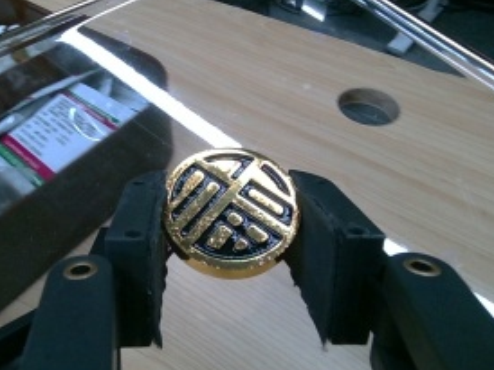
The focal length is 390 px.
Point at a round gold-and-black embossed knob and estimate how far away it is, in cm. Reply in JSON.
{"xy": [231, 210], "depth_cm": 9.2}
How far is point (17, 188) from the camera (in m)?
0.21
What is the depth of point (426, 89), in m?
0.34
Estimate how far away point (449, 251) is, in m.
0.24
